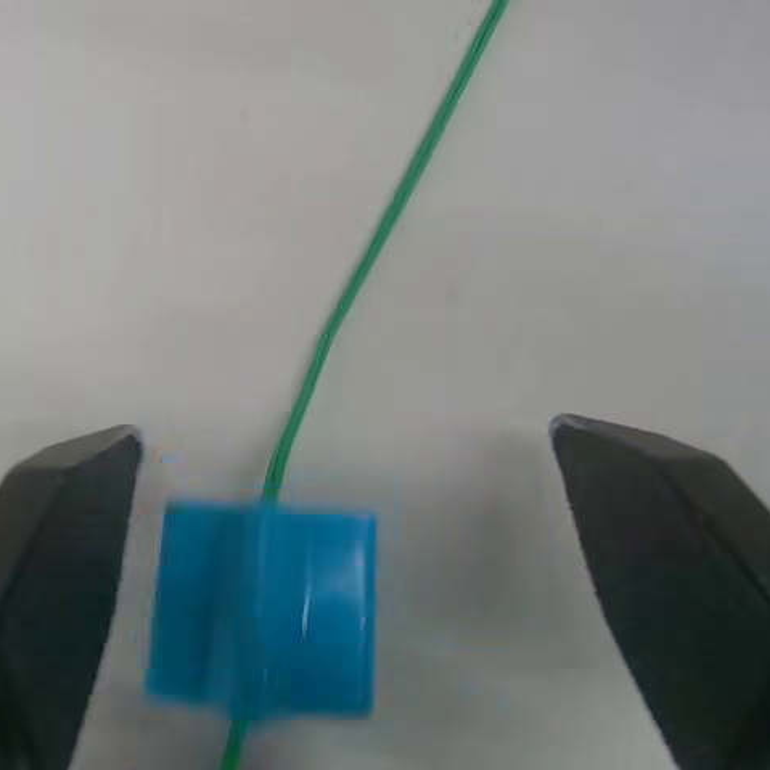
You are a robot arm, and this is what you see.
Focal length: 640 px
5 centimetres of clearance, enough for the blue block? (yes/no) yes
